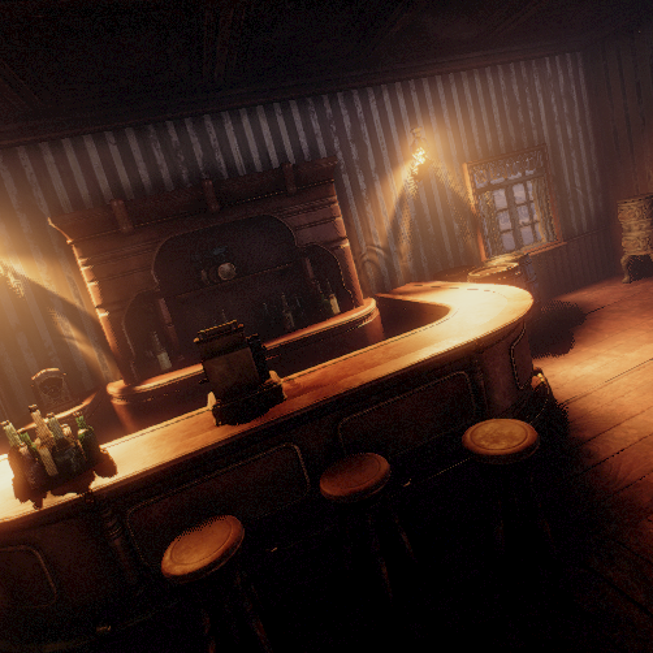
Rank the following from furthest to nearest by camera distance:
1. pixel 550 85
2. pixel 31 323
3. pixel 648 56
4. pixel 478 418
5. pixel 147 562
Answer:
pixel 550 85, pixel 648 56, pixel 31 323, pixel 478 418, pixel 147 562

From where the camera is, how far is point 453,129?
5965mm

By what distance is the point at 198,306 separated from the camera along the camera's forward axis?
17.0 feet

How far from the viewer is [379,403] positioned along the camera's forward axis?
2940 mm

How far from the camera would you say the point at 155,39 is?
11.4 ft

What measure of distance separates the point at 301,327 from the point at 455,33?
13.6 feet

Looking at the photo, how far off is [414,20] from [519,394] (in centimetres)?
404

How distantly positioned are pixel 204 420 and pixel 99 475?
0.68 meters

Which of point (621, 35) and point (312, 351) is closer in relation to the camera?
point (312, 351)

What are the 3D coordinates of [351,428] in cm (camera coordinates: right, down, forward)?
(18, 70, 290)

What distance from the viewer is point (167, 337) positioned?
4842 mm

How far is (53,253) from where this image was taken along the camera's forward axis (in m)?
4.72

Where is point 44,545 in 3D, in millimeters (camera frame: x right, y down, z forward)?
(-1610, 1250, 2503)

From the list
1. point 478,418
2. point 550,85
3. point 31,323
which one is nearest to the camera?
point 478,418

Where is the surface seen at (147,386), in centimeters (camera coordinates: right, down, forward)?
(-186, 62, 444)

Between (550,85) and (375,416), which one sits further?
(550,85)

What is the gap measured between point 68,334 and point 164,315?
3.74 feet

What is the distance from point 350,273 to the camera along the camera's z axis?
17.6ft

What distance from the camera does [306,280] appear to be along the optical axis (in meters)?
5.24

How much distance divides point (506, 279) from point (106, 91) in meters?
4.80

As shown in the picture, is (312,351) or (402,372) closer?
(402,372)

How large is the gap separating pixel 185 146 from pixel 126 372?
2.74m

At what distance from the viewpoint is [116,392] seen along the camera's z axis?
4.61m
